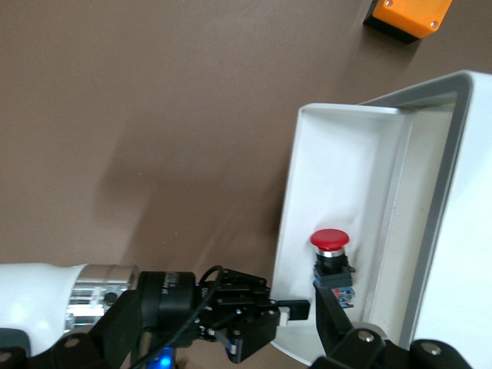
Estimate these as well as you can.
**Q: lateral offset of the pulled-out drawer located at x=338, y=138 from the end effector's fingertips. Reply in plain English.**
Laterally, the pulled-out drawer located at x=338, y=138 lies away from the gripper tips by 3.8in right.

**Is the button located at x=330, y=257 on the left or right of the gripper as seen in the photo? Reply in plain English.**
Measured against the claw, the button located at x=330, y=257 lies right.

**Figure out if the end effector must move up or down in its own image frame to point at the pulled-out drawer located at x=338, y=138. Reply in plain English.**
In image space, the end effector points at the pulled-out drawer located at x=338, y=138 after moving up.

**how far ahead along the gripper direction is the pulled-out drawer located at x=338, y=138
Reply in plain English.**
The forward offset of the pulled-out drawer located at x=338, y=138 from the gripper's fingertips along the approach axis is 5.0in.

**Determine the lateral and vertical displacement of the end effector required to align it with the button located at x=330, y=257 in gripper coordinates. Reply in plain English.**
To center the button located at x=330, y=257 on the tool axis, the gripper moves 3.7in right and 1.1in down.

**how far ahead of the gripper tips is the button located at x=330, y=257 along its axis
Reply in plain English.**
Along the tool axis, the button located at x=330, y=257 sits beyond the tool tip by 5.1in.

